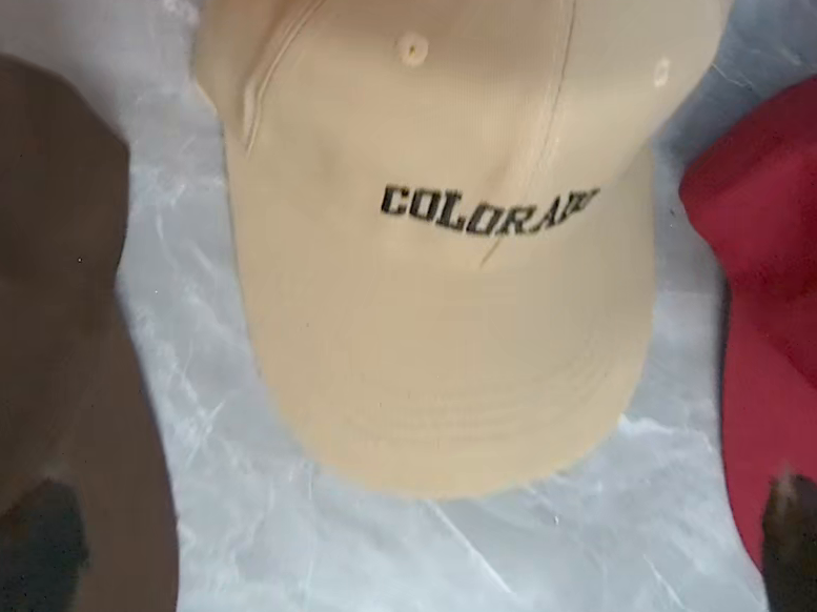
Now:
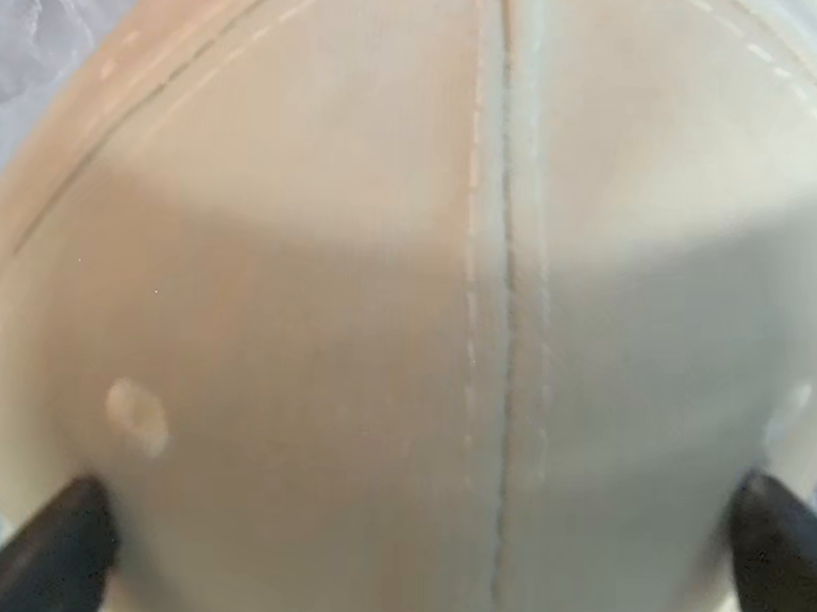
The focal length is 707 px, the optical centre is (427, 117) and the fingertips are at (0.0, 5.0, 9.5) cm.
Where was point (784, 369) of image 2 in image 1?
[659, 52]
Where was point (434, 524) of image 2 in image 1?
[529, 103]
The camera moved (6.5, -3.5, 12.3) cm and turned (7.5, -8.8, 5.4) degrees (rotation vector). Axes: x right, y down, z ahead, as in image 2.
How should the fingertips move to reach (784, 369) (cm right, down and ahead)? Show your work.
Match in image 1: (659, 52)
Lens distortion: small, but non-square pixels can throw off triangulation
Depth by eye ≈ 8.4 cm
Right of the camera ≈ 4.3 cm
Down from the camera ≈ 2.8 cm
From the fingertips = (right, down, depth) − fingertips = (4.3, 2.8, 8.4) − (0.0, 5.0, 9.5) = (4.3, -2.2, -1.1) cm
Would the fingertips close on that exact spot? no
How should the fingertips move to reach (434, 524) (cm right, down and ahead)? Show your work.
Match in image 1: (529, 103)
Lens distortion: small, but non-square pixels can throw off triangulation
Depth by eye ≈ 7.7 cm
Right of the camera ≈ 0.1 cm
Down from the camera ≈ 4.2 cm
From the fingertips = (right, down, depth) − fingertips = (0.1, 4.2, 7.7) − (0.0, 5.0, 9.5) = (0.1, -0.8, -1.8) cm
Would the fingertips close on that exact spot? maybe
